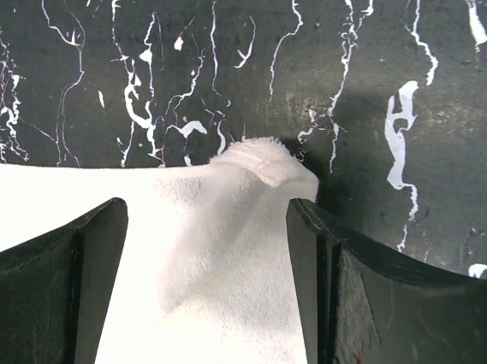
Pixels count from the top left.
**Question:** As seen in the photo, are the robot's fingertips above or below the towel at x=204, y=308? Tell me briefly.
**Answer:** The robot's fingertips appear above the towel at x=204, y=308 in the photo.

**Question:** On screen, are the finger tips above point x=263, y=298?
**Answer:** Yes.

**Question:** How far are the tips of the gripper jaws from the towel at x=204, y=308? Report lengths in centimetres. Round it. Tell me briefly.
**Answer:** Looks like 10 cm.

